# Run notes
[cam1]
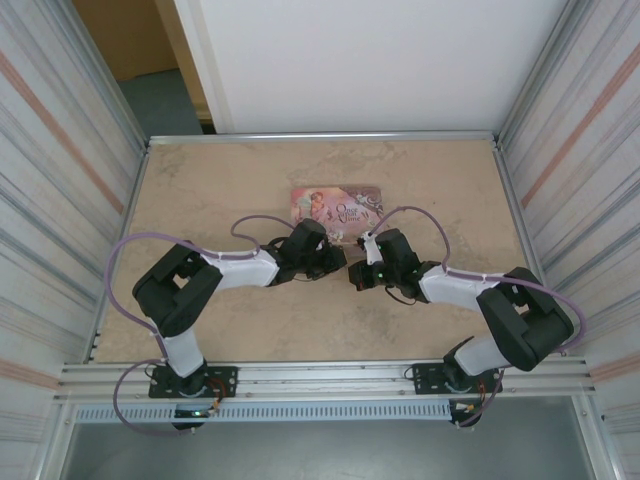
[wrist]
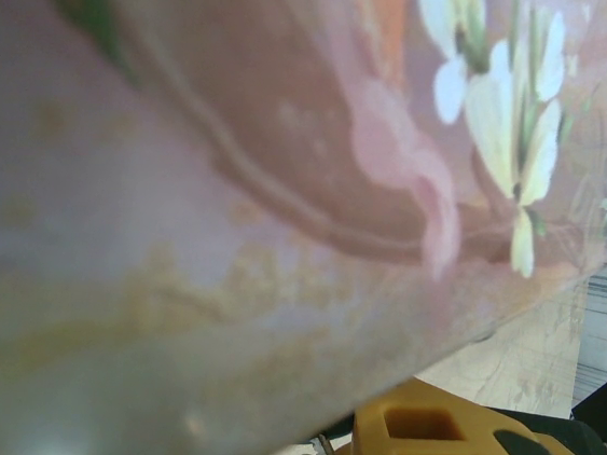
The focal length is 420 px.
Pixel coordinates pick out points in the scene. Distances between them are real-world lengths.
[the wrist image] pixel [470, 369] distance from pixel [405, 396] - 9 inches
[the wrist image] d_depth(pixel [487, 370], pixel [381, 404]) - 8 inches
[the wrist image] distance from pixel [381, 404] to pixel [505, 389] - 12 inches
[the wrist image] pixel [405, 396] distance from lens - 3 inches
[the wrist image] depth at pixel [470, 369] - 10 inches
